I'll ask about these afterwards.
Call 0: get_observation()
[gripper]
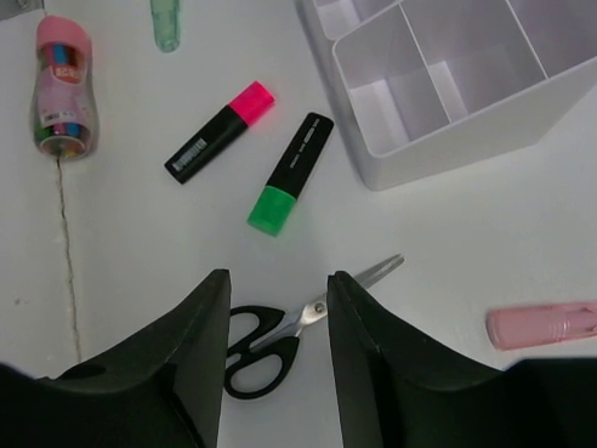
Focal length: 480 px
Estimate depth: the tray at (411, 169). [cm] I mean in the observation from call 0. 34
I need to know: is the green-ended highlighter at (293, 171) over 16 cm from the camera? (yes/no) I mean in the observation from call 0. Yes.
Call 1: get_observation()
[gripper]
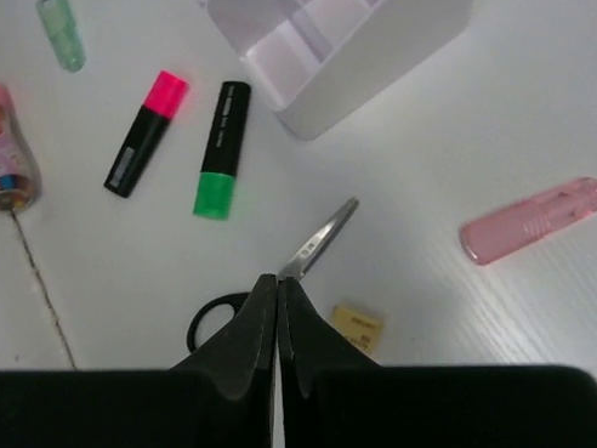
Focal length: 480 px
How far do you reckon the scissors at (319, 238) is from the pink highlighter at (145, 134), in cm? 16
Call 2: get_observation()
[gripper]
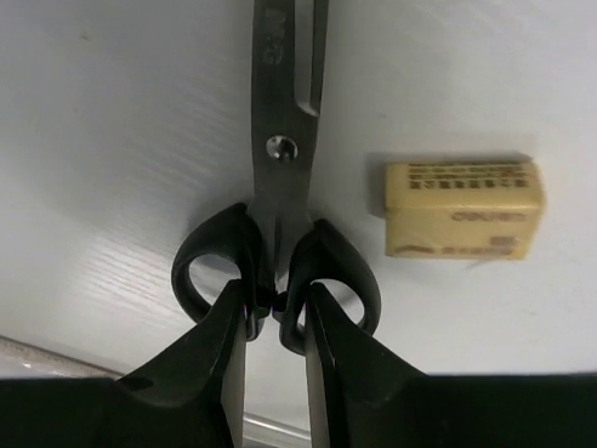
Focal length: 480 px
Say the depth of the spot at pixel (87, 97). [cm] 10
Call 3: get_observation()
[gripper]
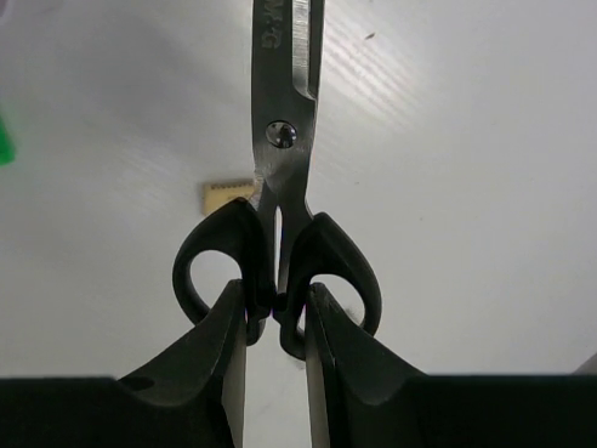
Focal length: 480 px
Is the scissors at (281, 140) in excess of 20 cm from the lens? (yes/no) No.
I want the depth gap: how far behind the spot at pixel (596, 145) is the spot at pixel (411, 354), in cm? 6
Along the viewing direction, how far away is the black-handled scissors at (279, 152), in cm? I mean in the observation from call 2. 10
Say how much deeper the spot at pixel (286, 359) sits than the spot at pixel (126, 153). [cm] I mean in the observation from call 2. 9
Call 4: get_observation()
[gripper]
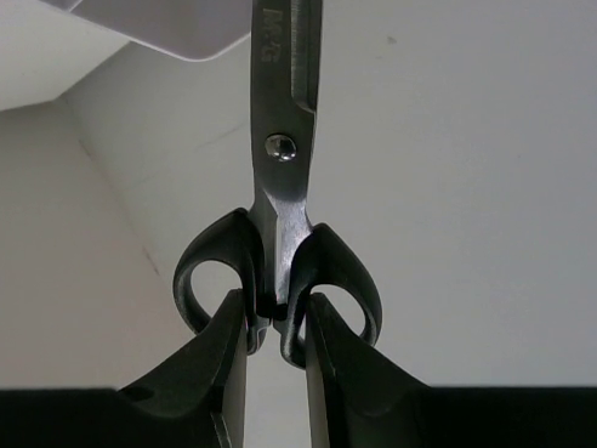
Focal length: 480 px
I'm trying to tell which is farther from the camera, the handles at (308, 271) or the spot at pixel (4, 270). spot at pixel (4, 270)
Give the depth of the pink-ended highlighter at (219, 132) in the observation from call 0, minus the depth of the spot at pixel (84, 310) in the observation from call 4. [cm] -29
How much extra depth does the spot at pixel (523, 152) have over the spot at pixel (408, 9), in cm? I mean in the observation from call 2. 2
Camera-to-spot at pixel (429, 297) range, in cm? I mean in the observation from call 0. 34
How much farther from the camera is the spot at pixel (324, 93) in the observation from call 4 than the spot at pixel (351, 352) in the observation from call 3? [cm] 46
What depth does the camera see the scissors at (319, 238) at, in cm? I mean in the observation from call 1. 33
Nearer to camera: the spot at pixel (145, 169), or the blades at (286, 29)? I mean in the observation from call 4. blades at (286, 29)
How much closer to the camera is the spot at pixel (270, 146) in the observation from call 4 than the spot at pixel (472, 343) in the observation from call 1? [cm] 19
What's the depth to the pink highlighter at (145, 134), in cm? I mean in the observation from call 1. 37
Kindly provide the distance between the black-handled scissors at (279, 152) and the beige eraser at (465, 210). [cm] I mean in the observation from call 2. 4
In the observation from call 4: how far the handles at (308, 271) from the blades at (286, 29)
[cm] 6
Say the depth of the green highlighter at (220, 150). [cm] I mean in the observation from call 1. 35
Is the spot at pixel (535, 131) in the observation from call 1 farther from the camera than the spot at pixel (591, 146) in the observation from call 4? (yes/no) No.
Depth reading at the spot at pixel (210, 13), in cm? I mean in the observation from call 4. 16
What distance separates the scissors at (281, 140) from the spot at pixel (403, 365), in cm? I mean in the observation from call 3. 5
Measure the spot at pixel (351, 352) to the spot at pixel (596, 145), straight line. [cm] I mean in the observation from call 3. 30
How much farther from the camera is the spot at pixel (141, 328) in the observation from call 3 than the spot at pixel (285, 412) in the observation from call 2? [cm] 5
